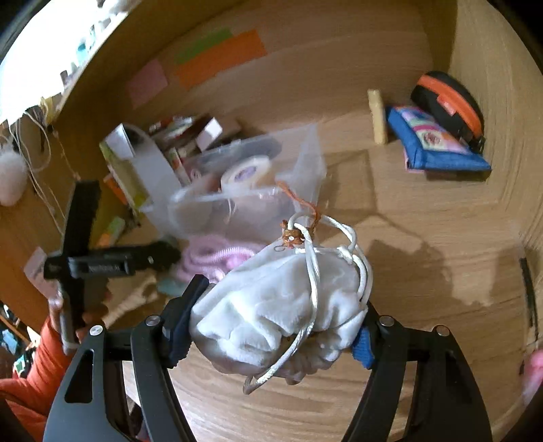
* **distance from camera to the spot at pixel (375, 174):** 0.27 m
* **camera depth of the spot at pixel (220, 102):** 0.39 m
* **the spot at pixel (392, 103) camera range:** 0.30 m
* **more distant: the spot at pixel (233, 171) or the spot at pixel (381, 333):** the spot at pixel (233, 171)
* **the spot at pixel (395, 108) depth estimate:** 0.27 m
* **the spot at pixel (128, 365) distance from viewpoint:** 0.16 m
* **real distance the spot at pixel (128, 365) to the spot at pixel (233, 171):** 0.28 m
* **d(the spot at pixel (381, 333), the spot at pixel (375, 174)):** 0.26 m
